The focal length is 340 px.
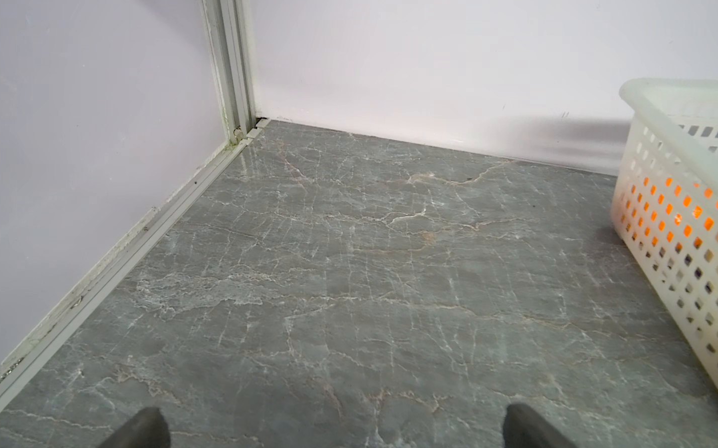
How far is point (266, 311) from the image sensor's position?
233 mm

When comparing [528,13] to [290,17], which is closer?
[528,13]

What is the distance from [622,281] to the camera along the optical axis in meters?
0.28

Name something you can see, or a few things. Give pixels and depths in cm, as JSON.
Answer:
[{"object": "basket", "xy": [699, 252], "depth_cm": 22.8}]

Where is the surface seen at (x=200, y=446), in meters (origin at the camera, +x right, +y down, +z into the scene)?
(-0.085, 0.111, 0.170)

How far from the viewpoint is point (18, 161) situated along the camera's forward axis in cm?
22.0

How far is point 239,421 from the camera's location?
0.18 m

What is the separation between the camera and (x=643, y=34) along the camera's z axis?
1.165 ft

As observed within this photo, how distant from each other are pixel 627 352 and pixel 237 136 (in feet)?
1.50

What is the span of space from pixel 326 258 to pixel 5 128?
0.783ft

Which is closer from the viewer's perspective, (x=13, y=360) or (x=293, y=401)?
(x=293, y=401)

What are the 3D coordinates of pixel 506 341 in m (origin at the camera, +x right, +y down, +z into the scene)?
(0.097, 0.074, 0.234)

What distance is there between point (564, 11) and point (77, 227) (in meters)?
0.49

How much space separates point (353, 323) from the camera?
0.762 ft

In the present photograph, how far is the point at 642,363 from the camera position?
0.23 metres

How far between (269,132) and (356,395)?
1.048 ft

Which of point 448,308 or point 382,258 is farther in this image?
point 382,258

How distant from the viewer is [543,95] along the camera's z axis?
0.40m
